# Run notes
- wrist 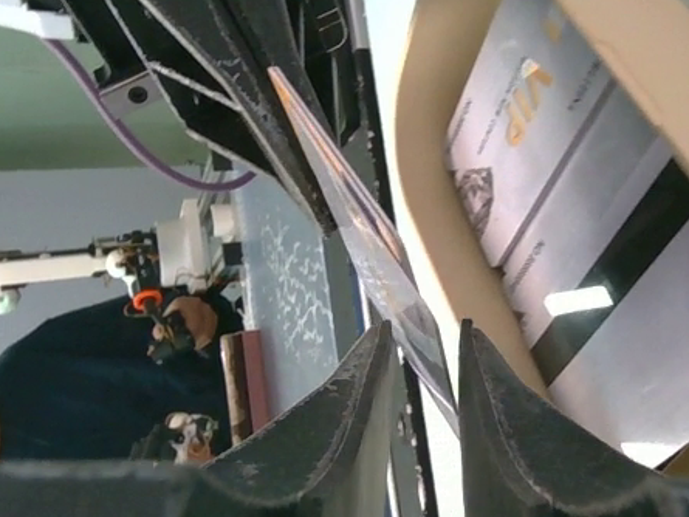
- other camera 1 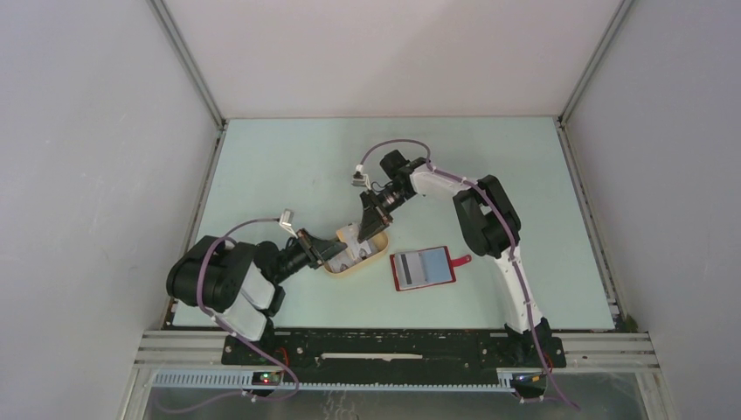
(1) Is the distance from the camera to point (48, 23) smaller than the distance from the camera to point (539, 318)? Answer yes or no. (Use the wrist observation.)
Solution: No.
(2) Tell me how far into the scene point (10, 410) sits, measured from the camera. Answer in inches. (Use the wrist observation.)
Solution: 47.0
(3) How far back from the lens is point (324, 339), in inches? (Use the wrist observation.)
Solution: 20.2
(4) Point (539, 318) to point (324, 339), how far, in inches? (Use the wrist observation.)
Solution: 13.2
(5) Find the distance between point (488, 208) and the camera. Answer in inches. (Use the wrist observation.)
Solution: 8.3
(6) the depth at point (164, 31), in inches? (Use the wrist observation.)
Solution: 7.6
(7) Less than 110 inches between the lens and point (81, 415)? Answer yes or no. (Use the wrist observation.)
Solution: Yes.
